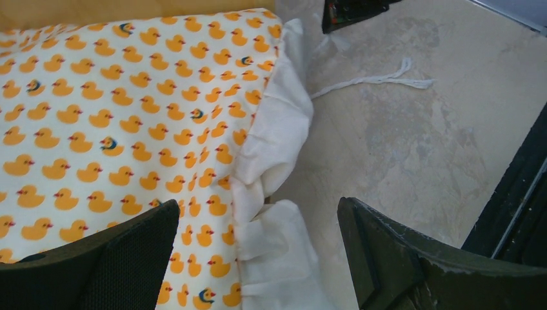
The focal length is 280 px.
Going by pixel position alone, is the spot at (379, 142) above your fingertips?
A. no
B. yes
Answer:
B.
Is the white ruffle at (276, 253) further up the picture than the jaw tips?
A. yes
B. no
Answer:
B.
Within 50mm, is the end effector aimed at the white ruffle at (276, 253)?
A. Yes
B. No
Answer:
B.
